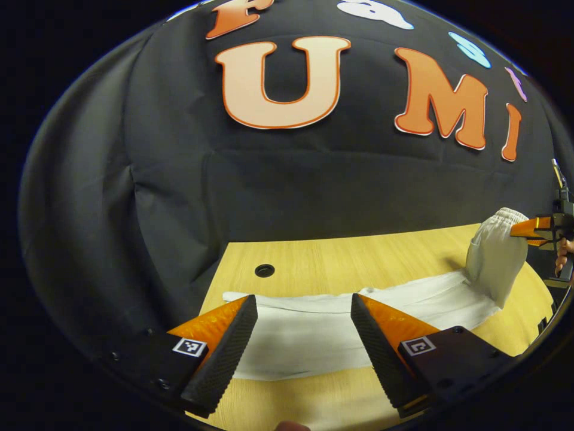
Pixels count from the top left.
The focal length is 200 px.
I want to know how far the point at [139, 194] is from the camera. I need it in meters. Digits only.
0.397
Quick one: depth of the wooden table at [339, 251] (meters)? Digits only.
0.561
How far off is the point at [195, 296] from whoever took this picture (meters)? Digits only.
0.515
